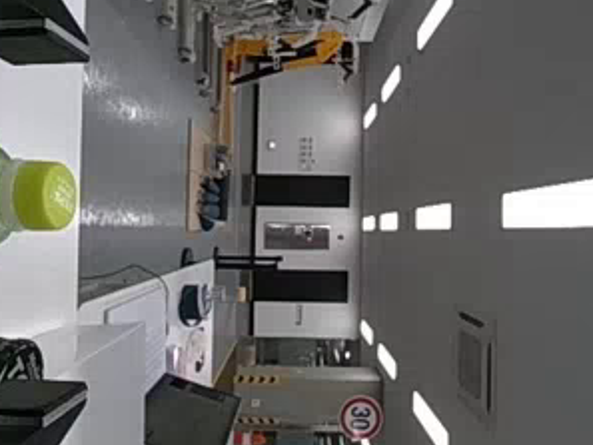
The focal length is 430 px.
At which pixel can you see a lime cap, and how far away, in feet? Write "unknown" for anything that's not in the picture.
46,194, 0.6 feet
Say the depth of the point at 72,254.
1.6 feet
